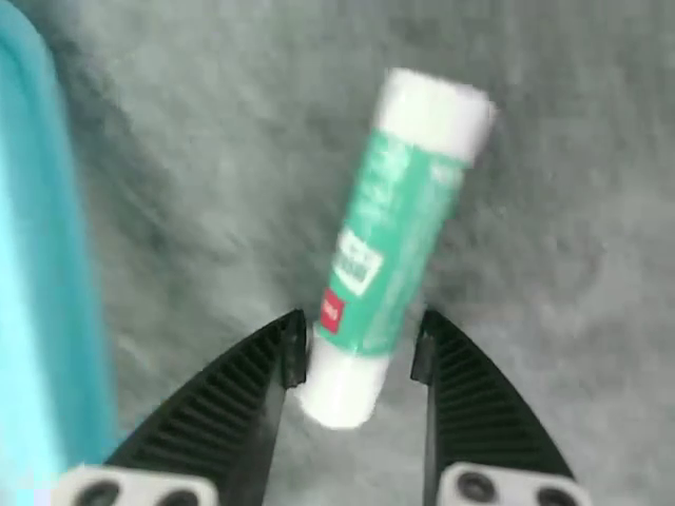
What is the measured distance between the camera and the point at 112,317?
142 millimetres

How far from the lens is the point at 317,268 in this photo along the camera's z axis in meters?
0.131

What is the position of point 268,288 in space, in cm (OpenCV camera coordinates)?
(-2.2, 1.0, 13.4)

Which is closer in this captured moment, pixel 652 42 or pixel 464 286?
pixel 652 42

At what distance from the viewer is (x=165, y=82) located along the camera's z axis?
0.370 ft

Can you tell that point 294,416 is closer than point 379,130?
No

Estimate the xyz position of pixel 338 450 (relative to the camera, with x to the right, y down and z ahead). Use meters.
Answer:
(-0.003, 0.063, 0.151)

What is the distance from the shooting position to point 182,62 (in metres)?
0.111

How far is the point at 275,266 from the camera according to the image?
0.132 metres

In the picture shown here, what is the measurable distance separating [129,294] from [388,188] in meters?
0.084

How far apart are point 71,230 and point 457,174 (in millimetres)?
97

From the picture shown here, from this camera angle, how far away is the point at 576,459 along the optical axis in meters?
0.145

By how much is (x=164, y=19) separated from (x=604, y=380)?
147 millimetres

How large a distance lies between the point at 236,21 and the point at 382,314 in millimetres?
76

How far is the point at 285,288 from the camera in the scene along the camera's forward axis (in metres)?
0.134

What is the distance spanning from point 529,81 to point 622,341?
7.5cm

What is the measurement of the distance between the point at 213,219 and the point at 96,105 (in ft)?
0.129

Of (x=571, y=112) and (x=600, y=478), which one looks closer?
(x=571, y=112)

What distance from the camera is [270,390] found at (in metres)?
0.102

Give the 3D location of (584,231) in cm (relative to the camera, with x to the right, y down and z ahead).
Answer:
(6.0, -0.6, 12.0)

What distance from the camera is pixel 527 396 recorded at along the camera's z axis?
0.139m
